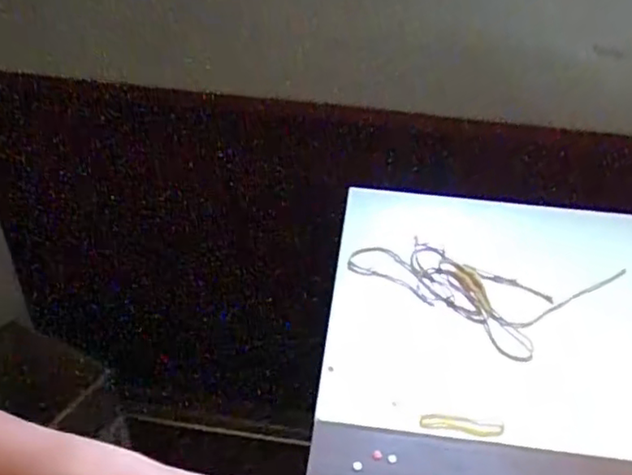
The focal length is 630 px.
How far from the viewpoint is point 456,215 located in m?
0.658

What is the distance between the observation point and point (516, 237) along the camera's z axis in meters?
0.670

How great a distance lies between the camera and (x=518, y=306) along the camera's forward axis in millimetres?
513

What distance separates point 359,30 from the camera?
692 millimetres

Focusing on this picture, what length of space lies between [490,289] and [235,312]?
222mm

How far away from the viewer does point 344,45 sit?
2.342ft

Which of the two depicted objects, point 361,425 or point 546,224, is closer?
point 361,425

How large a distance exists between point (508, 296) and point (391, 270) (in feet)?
0.322

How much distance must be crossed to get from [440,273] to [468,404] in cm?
14.5

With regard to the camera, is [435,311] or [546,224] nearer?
[435,311]

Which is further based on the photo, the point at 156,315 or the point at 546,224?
the point at 546,224

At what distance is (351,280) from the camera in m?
0.535

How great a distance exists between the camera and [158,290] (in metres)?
0.402

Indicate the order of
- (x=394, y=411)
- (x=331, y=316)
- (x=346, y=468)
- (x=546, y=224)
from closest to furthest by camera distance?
(x=346, y=468), (x=394, y=411), (x=331, y=316), (x=546, y=224)

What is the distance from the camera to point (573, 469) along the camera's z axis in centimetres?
39.6

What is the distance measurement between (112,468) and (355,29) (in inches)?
21.93

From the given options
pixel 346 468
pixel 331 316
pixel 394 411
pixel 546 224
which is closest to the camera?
pixel 346 468

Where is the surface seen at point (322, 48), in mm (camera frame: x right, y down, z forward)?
(7, -210, 703)

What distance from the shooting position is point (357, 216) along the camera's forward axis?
0.667 metres

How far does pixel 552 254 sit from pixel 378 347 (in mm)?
303

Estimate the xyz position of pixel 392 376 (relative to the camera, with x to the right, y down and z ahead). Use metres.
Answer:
(0.054, 0.098, 0.446)

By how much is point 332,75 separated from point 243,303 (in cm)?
43.5

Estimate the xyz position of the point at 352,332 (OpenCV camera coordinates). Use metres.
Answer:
(0.028, 0.072, 0.482)
